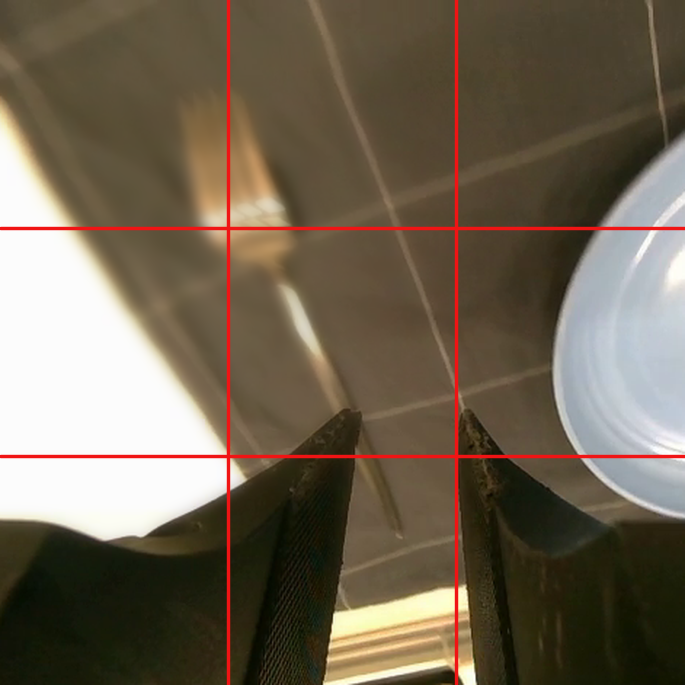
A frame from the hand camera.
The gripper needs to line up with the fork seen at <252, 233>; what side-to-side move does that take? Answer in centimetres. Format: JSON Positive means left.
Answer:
{"left_cm": 5.8}
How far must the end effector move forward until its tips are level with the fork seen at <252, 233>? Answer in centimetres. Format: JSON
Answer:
{"value_cm": 8.3}
